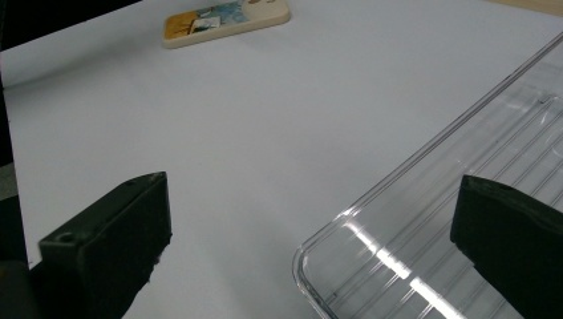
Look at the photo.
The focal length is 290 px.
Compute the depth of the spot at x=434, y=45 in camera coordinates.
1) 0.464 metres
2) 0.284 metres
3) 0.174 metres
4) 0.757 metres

2

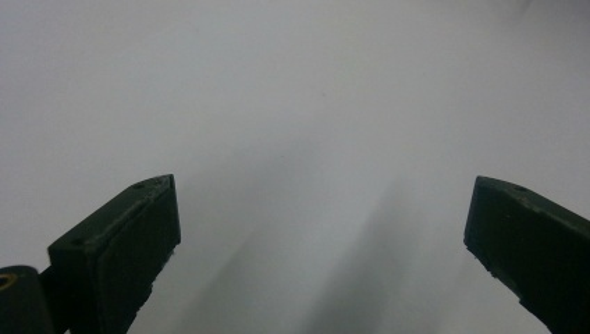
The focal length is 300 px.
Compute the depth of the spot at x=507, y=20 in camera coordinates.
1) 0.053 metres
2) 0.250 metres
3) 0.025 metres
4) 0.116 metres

2

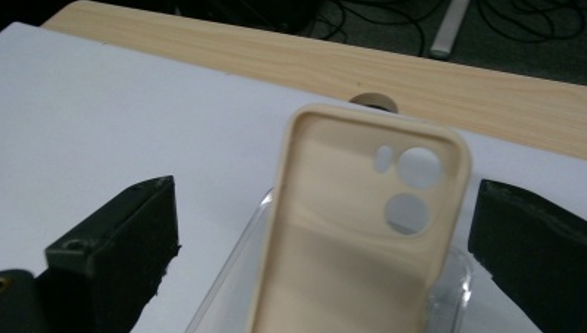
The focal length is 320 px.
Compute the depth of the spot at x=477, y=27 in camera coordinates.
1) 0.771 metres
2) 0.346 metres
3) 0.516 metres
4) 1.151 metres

4

